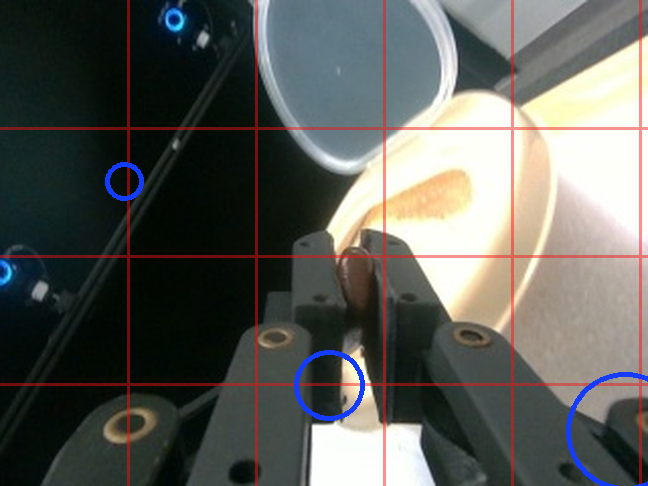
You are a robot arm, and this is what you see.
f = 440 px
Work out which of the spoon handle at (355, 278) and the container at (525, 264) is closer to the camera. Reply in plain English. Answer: That's the spoon handle.
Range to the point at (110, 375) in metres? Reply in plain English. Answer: Roughly 1.081 meters.
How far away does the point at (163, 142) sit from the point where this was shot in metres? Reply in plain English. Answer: Its depth is about 1.235 meters.
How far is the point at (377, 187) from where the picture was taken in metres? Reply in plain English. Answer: Estimated at 0.308 meters.
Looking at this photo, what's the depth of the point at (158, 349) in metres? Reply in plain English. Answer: Around 1.142 meters.
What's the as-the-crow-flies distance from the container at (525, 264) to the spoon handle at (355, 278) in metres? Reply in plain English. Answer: About 0.103 meters, straight-line.
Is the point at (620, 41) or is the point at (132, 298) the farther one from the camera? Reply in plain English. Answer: The point at (620, 41), by depth.
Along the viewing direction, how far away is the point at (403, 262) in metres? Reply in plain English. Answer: Looks like 0.095 meters.
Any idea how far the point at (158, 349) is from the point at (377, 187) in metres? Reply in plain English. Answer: Somewhere around 1.010 meters.
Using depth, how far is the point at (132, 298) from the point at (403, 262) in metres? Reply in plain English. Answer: ~1.168 meters
